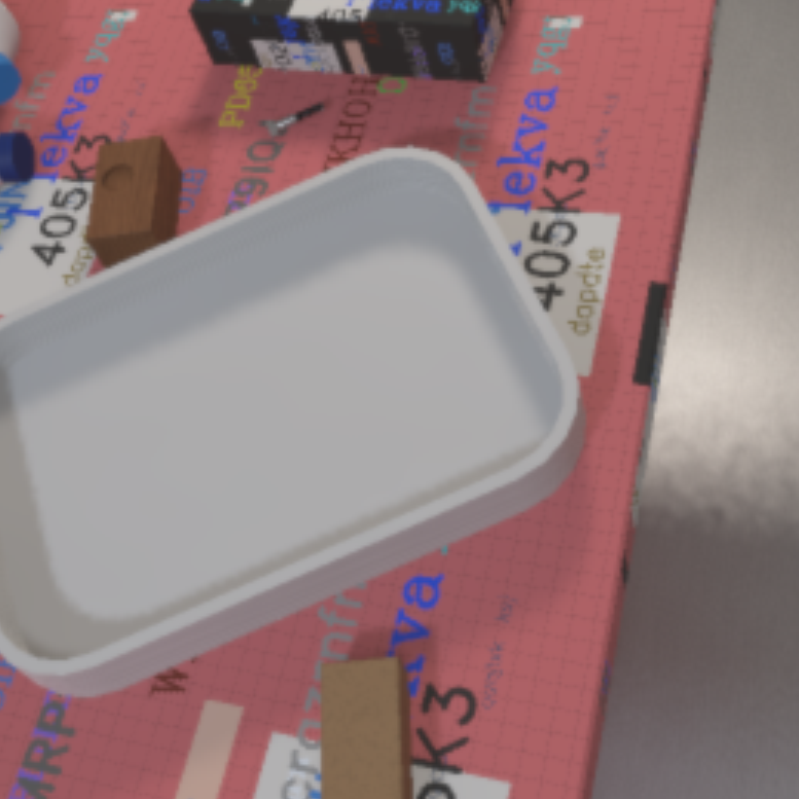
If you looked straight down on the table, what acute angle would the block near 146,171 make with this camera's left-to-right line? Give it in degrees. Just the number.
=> 90
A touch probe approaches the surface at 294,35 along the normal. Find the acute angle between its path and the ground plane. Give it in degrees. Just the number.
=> 0
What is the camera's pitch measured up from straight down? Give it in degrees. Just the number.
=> 32
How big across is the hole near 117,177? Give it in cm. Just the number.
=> 2
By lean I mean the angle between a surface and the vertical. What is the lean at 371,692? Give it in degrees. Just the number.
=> 90
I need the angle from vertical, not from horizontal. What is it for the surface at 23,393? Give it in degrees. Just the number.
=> 90
